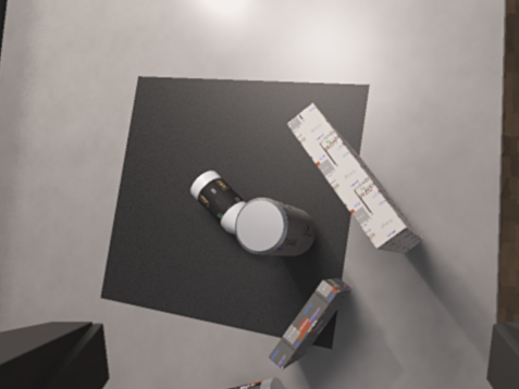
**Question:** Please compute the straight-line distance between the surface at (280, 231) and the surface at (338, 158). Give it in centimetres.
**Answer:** 15.1 cm

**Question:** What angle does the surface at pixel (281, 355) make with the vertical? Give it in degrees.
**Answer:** 90 deg

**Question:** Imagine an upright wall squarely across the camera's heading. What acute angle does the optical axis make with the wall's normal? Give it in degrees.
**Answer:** 66 deg

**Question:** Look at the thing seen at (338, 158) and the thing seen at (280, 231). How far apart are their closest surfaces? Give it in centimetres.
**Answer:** 7.2 cm

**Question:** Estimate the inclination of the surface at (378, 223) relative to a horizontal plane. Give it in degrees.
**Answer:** 0 deg

